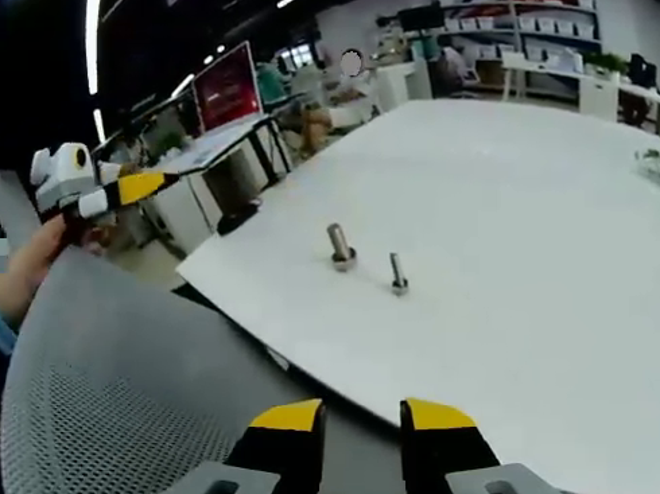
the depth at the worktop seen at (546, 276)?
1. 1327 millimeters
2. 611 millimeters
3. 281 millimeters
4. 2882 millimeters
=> 3
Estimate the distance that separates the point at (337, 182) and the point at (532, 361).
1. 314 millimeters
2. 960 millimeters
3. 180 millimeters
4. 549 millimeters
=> 4
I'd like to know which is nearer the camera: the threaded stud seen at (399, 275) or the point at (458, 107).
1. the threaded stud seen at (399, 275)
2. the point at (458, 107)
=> 1
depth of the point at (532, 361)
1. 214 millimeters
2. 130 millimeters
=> 1
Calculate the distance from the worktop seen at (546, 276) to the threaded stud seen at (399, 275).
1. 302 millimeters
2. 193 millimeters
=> 2
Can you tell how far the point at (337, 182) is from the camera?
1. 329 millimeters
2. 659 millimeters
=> 2
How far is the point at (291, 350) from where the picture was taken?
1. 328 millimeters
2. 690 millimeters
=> 1
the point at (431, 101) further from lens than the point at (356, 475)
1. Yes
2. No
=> 1
